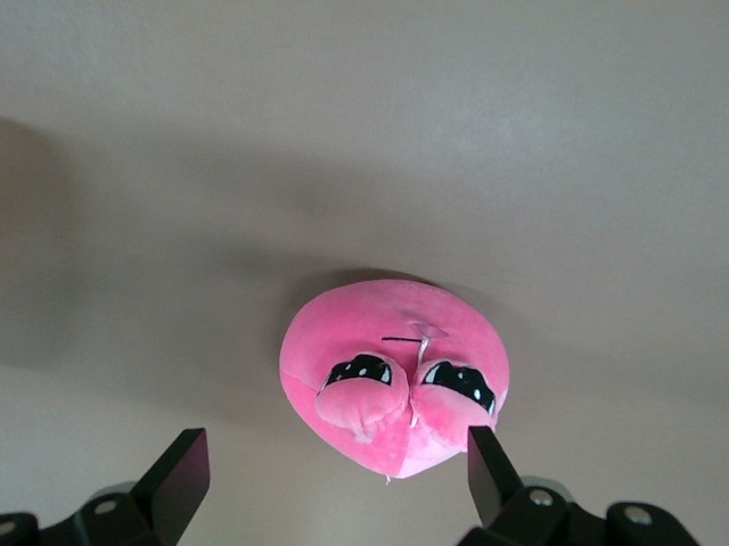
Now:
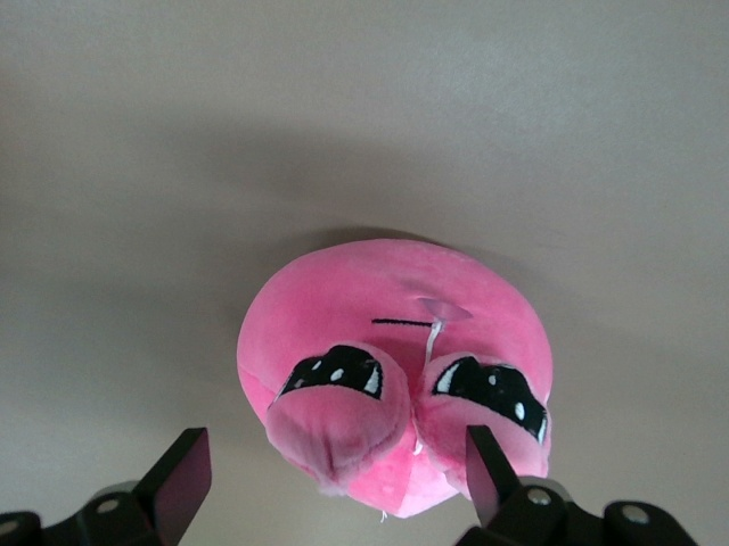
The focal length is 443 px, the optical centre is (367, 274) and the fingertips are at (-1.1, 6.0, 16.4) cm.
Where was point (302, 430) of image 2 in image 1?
[344, 405]
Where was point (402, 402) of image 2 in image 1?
[404, 389]
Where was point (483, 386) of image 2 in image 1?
[454, 379]
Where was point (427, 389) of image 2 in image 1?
[419, 381]
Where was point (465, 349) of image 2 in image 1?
[444, 357]
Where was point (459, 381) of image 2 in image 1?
[439, 376]
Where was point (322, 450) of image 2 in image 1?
[357, 416]
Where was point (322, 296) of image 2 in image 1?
[346, 321]
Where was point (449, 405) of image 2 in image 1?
[433, 390]
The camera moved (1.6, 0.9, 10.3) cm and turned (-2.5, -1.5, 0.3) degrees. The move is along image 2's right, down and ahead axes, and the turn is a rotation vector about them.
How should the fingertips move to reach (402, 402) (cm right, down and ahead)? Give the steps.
Same point in image 1: (404, 389)
Lens distortion: small
Corrected for the turn = (404, 389) rotated by (2.5, 1.5, -0.3) degrees = (416, 369)
Shift in y = 369 - 402 = -33 px
Pixels from centre = 369 - 274 = 95 px
Depth = (focal length · move down - pixels from centre · move ahead) / shift = (443 · 0.9 - 95 · 10.3) / (-33) = (398.7 - 978.5) / (-33) = -579.8 / (-33) = 17.6 cm
Right of the camera = (x - centre x) · depth / focal length = (402 - 367) · 17.6 / 443 = 1.4 cm
Down from the camera = (y - centre y) · depth / focal length = (402 - 274) · 17.6 / 443 = 5.1 cm
From the fingertips = (right, down, depth) - fingertips = (1.4, 5.1, 17.6) - (-1.1, 6.0, 16.4) = (2.5, -0.9, 1.2) cm
Would the fingertips close on that exact spot? maybe
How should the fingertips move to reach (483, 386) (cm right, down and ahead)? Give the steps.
Same point in image 1: (454, 379)
Lens distortion: small
Corrected for the turn = (454, 379) rotated by (2.5, 1.5, -0.3) degrees = (466, 359)
Shift in y = 359 - 386 = -27 px
Pixels from centre = 359 - 274 = 85 px
Depth = (focal length · move down - pixels from centre · move ahead) / shift = (443 · 0.9 - 85 · 10.3) / (-27) = (398.7 - 875.5) / (-27) = -476.8 / (-27) = 17.7 cm
Right of the camera = (x - centre x) · depth / focal length = (483 - 367) · 17.7 / 443 = 4.6 cm
Down from the camera = (y - centre y) · depth / focal length = (386 - 274) · 17.7 / 443 = 4.5 cm
From the fingertips = (right, down, depth) - fingertips = (4.6, 4.5, 17.7) - (-1.1, 6.0, 16.4) = (5.7, -1.5, 1.3) cm
Would the fingertips close on that exact spot? no
